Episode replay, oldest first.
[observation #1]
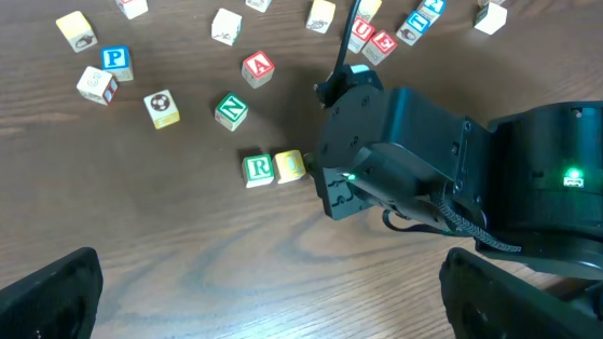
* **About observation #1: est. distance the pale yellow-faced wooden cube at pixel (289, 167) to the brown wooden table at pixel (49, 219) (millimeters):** 263
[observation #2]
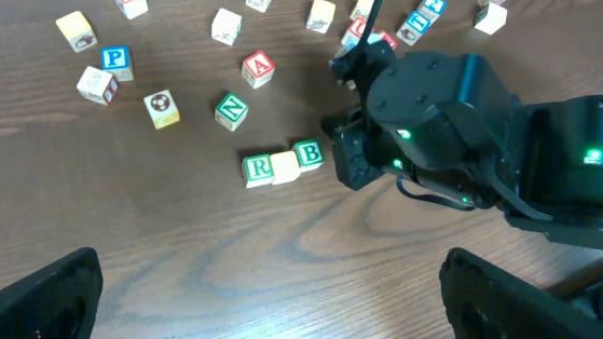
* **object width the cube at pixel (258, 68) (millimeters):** 38
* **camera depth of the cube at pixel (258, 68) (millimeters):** 431
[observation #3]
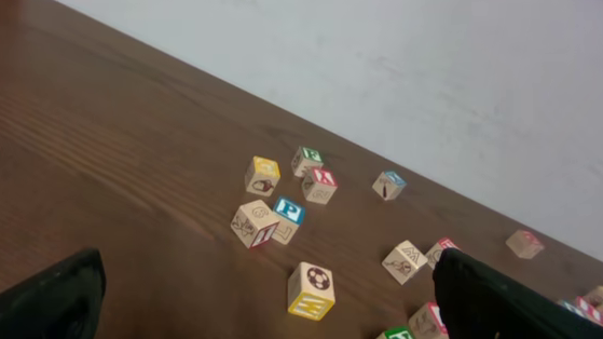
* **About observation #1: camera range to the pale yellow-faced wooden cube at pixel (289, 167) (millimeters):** 401
